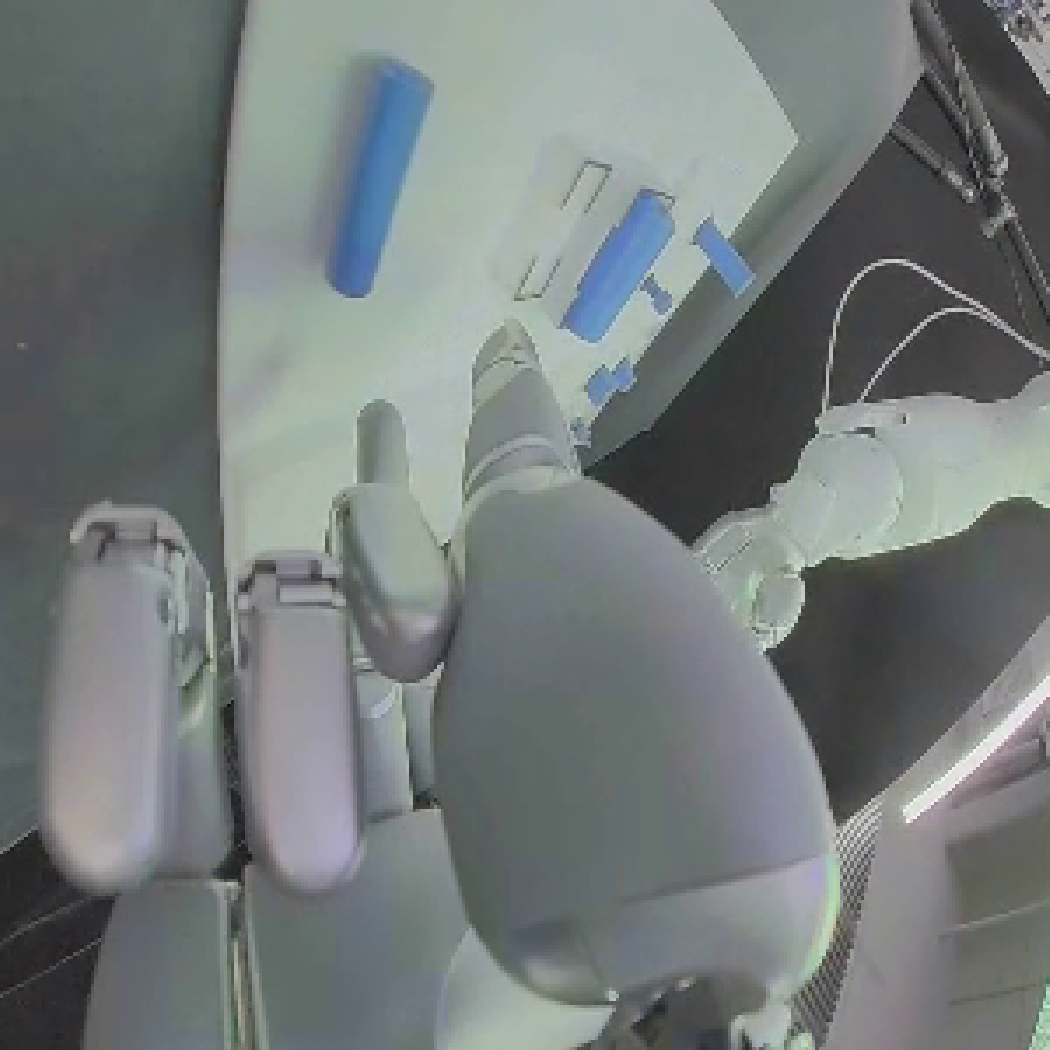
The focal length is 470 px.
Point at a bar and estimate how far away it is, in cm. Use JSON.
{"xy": [383, 169], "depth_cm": 9.6}
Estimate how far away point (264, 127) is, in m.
0.083
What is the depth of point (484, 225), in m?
0.155
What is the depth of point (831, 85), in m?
0.231
